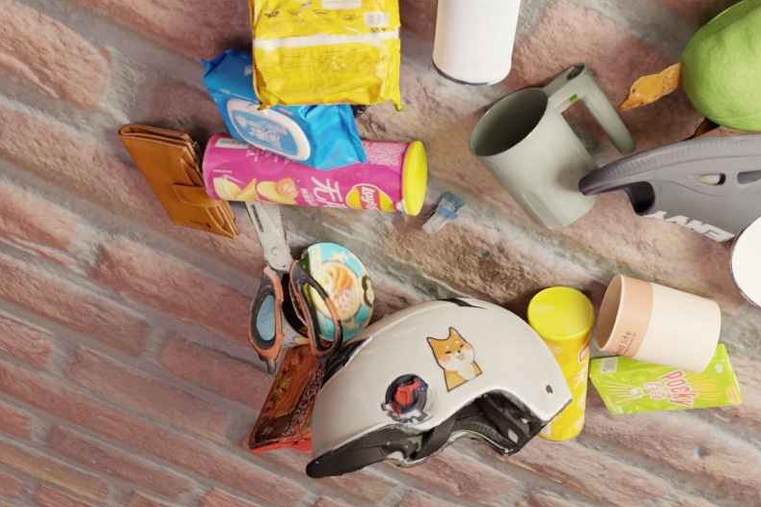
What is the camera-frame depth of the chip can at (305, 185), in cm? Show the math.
Edges: (202, 170), (427, 178)
Actual size across the line of sight: about 22.1 cm
Apparent size = sqrt((427 - 202)^2 + (178 - 170)^2) = 225 px
Focal length: about 890 px
Depth = focal length * actual size / apparent size = 890 * 22.1 / 225 = 87.4 cm
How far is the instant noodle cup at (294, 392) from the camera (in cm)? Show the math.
Edges: (304, 344), (278, 449)
Actual size across the line of sight: about 12.7 cm
Apparent size = sqrt((304 - 278)^2 + (449 - 344)^2) = 108 px
Depth = focal length * actual size / apparent size = 890 * 12.7 / 108 = 104.7 cm
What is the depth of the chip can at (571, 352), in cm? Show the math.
Edges: (560, 286), (560, 441)
Actual size across the line of sight: about 17.8 cm
Apparent size = 441 - 286 = 155 px
Depth = focal length * actual size / apparent size = 890 * 17.8 / 155 = 102.2 cm
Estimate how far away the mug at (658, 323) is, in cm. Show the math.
Edges: (599, 309), (719, 339)
Actual size across the line of sight: about 13.1 cm
Apparent size = sqrt((719 - 599)^2 + (339 - 309)^2) = 124 px
Depth = focal length * actual size / apparent size = 890 * 13.1 / 124 = 94.0 cm
